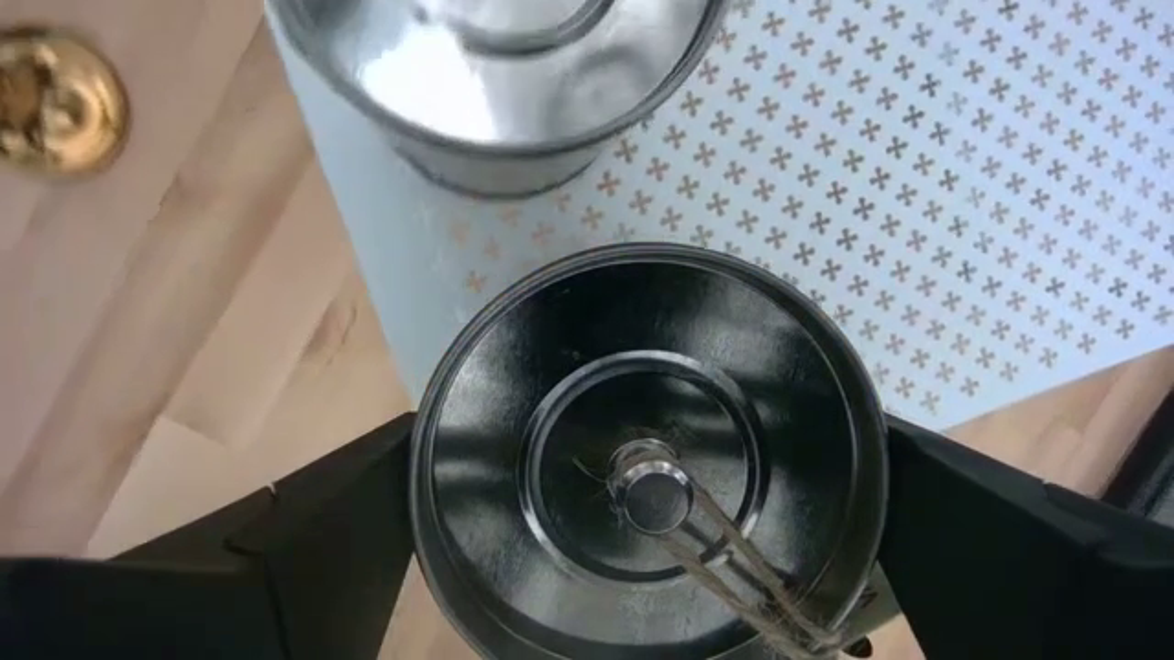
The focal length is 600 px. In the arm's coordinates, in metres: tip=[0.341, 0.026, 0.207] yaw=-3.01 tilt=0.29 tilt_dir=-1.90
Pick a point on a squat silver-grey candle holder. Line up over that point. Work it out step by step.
Squat silver-grey candle holder: pixel (653, 486)
Where the gripper would land: (638, 434)
Gap right in the picture ≈ -0.002 m
Gap up in the picture ≈ -0.002 m
Picture right, in the arm's axes = (cos(yaw), sin(yaw)) = (cos(-3.01), sin(-3.01)) = (-0.991, -0.131)
Picture up, in the arm's axes = (-sin(yaw), cos(yaw)) = (0.131, -0.991)
Move = gap right × picture right + gap up × picture up = -0.002 × (-0.991, -0.131) + (-0.002) × (0.131, -0.991) = (0.002, 0.002) m
Goal = tip + move = (0.341, 0.026) + (0.002, 0.002) = (0.343, 0.028) m
Distance to move = √(0.002² + 0.002²) = 0.003 m
Already lined up (within 0.02 m)? 0.003 < 0.02, so yes
